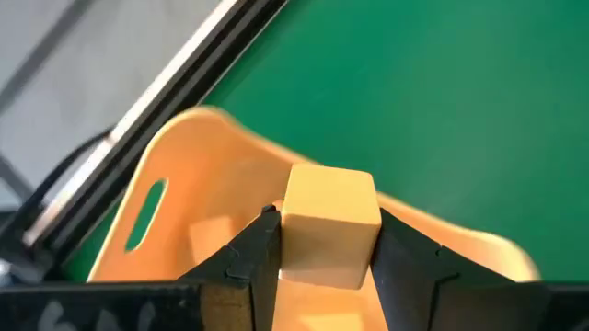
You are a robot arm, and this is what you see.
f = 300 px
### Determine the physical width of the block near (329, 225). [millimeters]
29 millimeters

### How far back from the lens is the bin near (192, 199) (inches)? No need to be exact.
8 inches

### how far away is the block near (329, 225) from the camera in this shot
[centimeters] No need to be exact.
9 centimeters

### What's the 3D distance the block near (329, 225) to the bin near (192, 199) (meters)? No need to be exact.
0.14 meters

